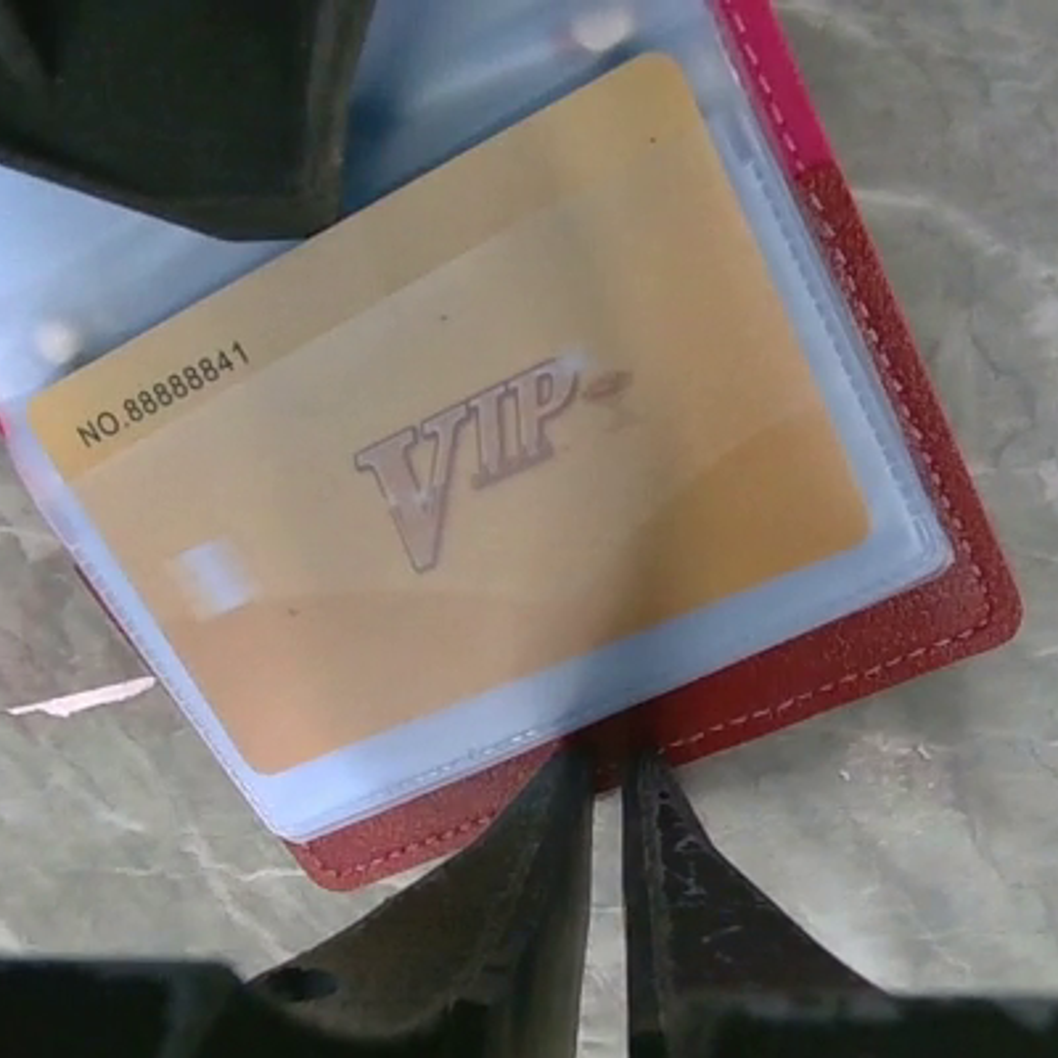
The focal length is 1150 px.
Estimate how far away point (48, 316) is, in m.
0.129
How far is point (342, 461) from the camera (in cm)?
13.0
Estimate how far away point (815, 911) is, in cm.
15.9
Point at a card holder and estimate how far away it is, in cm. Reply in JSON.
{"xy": [14, 297], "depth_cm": 12.9}
